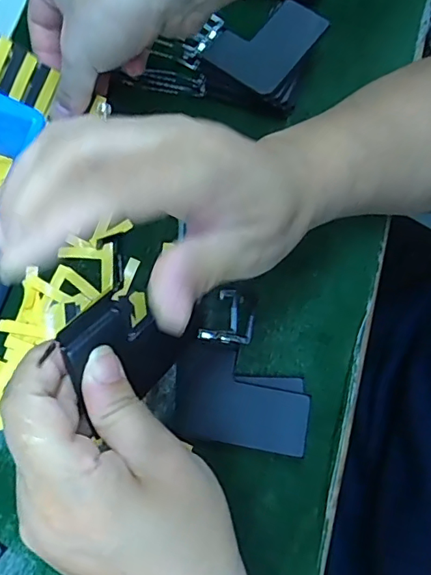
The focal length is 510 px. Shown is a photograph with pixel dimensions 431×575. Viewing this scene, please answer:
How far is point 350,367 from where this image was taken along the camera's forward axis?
0.312m

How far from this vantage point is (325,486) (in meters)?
0.290

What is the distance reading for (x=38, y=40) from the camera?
32.1 cm

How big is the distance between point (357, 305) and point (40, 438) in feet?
0.730

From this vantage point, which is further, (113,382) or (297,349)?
(297,349)

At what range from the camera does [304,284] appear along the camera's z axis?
0.327 m

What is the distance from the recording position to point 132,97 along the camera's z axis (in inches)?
14.75

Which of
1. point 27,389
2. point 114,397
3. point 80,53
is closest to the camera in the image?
point 27,389

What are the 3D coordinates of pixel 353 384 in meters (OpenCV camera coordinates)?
(0.083, 0.058, 0.307)

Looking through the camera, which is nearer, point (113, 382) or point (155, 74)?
point (113, 382)

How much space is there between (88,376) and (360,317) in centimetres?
19.3

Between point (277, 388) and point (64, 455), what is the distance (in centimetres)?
16.1

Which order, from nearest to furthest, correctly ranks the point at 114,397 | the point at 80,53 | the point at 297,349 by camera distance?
1. the point at 114,397
2. the point at 80,53
3. the point at 297,349

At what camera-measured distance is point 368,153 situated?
248mm

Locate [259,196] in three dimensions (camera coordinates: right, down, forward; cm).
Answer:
(1.6, -3.3, 18.4)

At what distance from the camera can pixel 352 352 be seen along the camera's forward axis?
0.314 meters

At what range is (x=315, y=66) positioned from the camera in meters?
0.379

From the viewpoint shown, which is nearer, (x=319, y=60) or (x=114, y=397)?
(x=114, y=397)

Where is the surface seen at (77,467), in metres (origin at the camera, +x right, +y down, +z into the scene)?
(-0.045, 0.059, 0.163)

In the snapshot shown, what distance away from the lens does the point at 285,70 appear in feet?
1.126

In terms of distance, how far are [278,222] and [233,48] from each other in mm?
204

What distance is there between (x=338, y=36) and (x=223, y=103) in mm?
103

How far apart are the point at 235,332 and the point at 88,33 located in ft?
0.609
